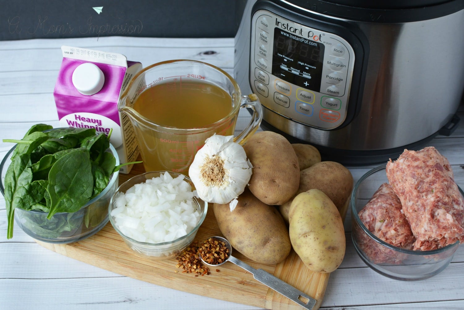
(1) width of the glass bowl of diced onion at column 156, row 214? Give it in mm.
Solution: Just about 109mm.
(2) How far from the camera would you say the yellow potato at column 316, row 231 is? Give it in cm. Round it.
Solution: It's about 74cm away.
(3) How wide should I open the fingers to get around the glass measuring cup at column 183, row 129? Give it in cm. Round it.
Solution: Maybe 14cm.
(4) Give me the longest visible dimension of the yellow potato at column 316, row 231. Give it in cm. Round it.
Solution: 9cm.
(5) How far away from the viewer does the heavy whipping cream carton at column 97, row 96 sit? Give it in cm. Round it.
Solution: Approximately 82cm.
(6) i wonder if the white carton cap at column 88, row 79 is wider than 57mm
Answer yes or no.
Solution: no
